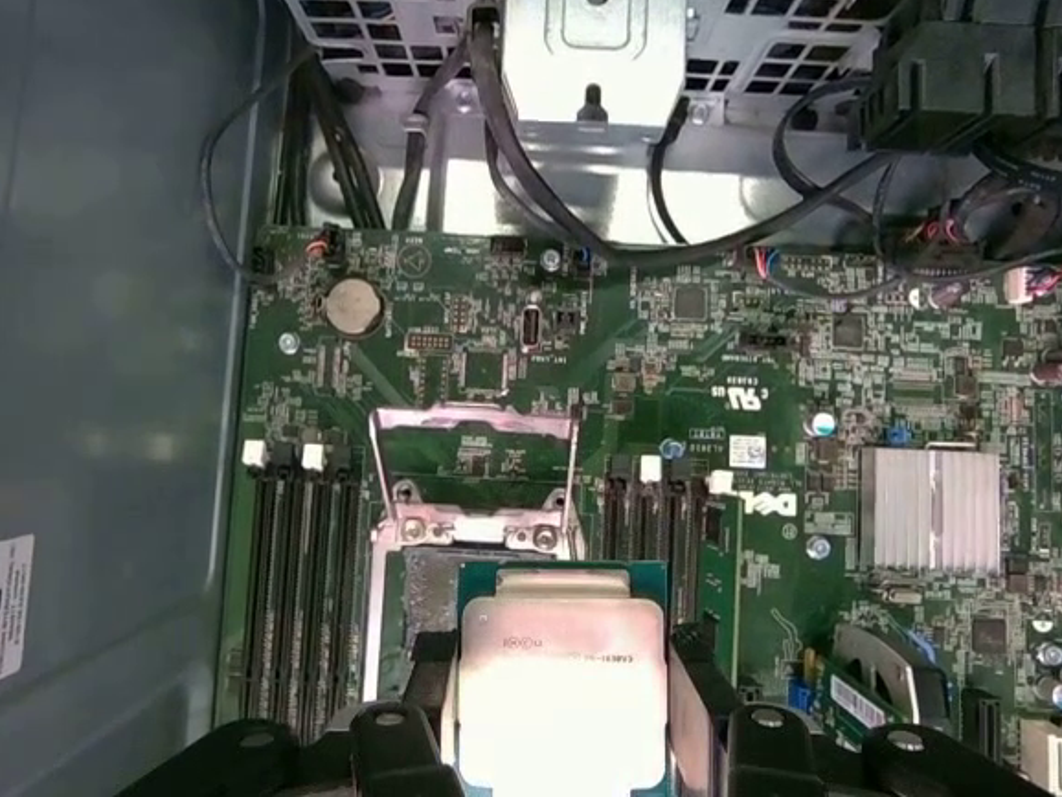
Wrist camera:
<question>width of the silver heatsink at (934,498)? A rough figure will do.</question>
<answer>approx. 5 cm</answer>
